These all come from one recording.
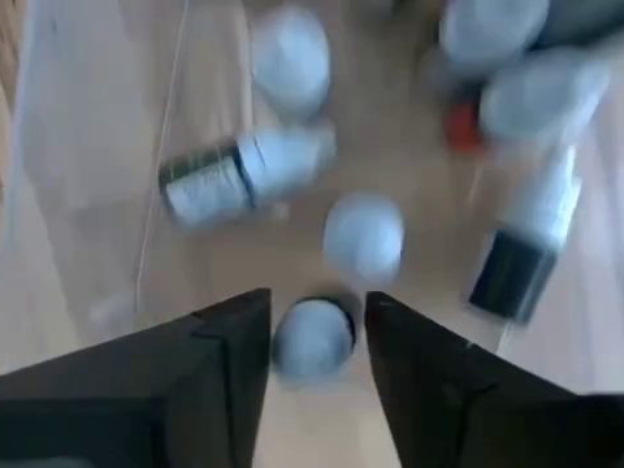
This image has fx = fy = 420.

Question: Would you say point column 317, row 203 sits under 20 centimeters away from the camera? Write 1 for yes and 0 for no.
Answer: 1

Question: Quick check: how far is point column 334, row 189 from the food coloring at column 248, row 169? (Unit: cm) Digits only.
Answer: 3.0

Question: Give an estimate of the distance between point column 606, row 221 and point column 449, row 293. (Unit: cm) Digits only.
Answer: 4.9

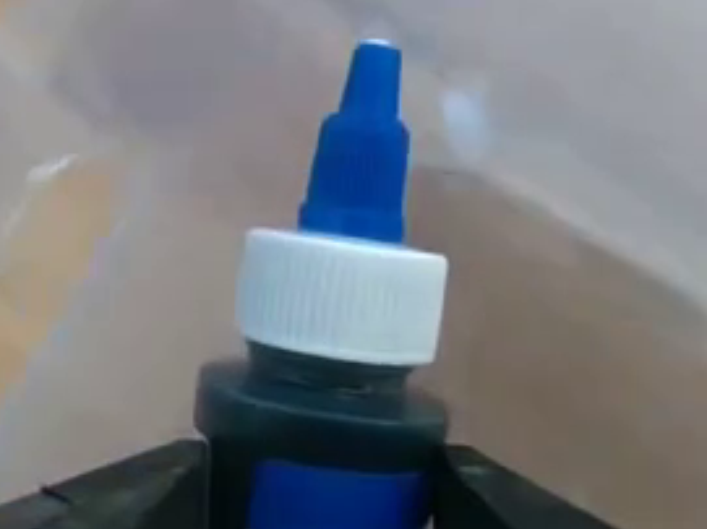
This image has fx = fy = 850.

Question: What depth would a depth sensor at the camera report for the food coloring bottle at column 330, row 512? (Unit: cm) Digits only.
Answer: 9.4

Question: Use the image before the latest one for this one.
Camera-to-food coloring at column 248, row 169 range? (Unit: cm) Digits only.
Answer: 10.9

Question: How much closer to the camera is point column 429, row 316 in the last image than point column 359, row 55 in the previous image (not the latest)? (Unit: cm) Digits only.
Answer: 2.2

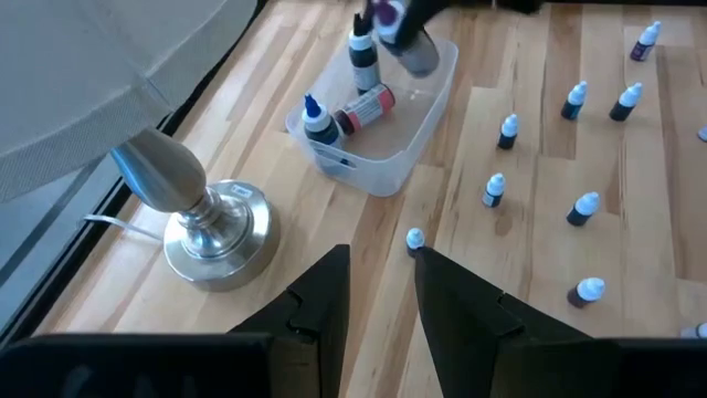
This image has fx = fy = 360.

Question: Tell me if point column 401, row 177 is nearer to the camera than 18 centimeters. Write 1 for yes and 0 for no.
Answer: 0

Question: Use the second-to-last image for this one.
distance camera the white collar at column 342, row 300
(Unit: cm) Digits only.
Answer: 9.6

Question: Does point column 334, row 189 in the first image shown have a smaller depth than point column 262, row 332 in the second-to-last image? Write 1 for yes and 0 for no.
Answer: 0

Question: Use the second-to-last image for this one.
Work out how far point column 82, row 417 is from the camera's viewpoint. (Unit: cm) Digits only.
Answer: 15.5

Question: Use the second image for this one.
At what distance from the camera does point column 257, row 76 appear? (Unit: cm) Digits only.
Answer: 15.6

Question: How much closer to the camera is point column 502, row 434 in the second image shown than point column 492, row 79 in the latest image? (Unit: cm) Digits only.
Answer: 36.3

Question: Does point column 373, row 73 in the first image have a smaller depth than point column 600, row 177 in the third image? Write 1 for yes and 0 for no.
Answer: 1

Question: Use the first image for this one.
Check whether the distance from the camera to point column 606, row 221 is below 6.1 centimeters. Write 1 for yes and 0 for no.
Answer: 0

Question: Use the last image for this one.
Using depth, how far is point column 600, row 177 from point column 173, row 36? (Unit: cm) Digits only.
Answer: 43.8

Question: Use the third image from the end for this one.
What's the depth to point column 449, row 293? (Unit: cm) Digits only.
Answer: 13.0

